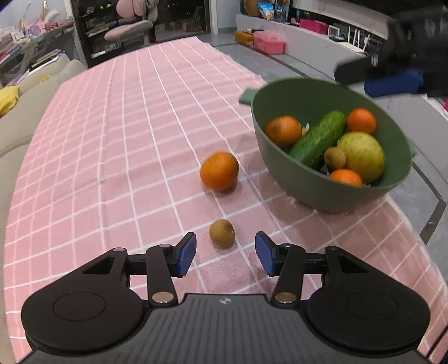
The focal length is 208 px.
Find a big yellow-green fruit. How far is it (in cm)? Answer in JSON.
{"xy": [361, 156], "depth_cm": 19.7}
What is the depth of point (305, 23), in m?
1.390
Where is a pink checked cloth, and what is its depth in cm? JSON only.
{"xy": [112, 139], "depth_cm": 30.6}
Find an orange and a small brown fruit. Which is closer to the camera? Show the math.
Orange: at (218, 171), depth ≈ 21.3 cm
Small brown fruit: at (222, 233), depth ≈ 18.8 cm
Depths: 18.8 < 21.3
Closer to the camera: small brown fruit
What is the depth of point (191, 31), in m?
2.604
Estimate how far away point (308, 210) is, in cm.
21.7
